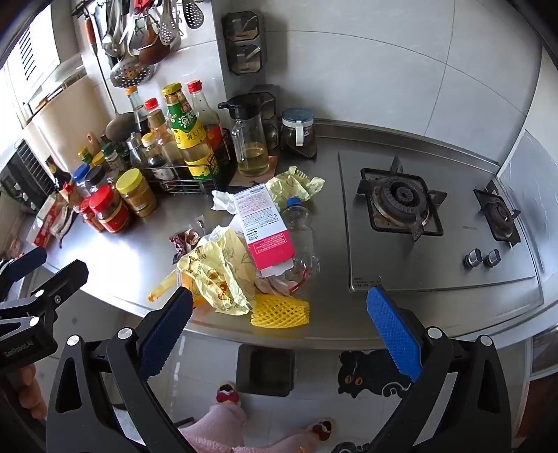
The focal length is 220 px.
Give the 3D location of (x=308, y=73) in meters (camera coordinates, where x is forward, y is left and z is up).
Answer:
(0.460, -0.081, 0.415)

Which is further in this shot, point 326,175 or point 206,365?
point 206,365

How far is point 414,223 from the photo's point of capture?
1.230 feet

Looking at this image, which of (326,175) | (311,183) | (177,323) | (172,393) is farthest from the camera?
(172,393)

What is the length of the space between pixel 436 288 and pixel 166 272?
0.53m

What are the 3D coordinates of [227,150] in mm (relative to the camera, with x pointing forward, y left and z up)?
(499, 127, 197)

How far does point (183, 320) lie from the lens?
0.10 meters

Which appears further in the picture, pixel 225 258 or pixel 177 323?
pixel 225 258

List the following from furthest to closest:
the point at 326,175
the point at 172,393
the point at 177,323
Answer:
the point at 172,393
the point at 326,175
the point at 177,323

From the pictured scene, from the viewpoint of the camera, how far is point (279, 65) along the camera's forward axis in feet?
1.47

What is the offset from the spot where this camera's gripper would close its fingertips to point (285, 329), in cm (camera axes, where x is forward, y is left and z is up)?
(18.5, -0.9, -12.3)

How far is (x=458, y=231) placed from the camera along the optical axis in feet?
1.26

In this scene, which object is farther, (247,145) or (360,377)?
(360,377)

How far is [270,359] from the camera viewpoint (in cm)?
76.0

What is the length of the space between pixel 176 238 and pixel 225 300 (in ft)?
0.58

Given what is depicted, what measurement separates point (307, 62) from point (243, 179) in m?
0.36

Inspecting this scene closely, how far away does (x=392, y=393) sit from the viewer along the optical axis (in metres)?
0.76

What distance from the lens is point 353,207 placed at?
1.423 ft

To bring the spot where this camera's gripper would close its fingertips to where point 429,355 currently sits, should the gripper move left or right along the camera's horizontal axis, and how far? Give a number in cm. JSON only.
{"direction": "right", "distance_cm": 5.4}

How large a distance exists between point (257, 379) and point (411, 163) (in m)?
0.95

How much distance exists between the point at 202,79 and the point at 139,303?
1.653 ft

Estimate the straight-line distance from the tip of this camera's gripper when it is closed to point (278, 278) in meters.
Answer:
0.20

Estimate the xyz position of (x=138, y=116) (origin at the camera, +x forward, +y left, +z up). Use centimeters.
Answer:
(38.4, 33.7, 27.1)

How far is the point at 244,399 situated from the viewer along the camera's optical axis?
81.6 cm

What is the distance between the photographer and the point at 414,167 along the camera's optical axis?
0.52m

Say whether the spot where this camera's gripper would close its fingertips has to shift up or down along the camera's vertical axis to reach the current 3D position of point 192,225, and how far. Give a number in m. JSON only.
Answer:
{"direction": "up", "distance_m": 0.044}

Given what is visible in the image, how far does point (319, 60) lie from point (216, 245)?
1.691ft
